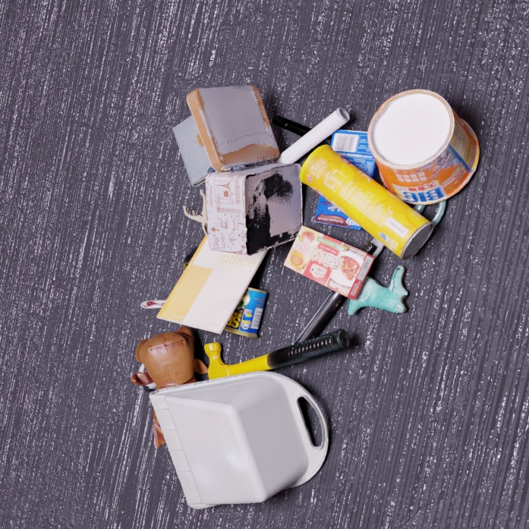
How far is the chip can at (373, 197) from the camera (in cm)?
106.4
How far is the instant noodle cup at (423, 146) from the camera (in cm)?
101.4
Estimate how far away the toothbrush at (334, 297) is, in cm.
112.6
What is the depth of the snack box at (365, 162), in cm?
113.4
